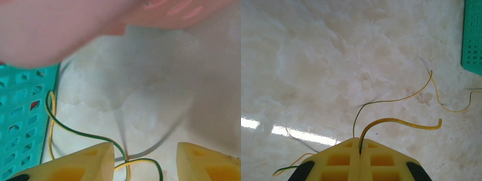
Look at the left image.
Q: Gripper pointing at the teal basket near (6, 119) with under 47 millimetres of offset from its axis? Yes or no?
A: No
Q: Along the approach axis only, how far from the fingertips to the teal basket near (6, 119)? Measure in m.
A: 0.020 metres
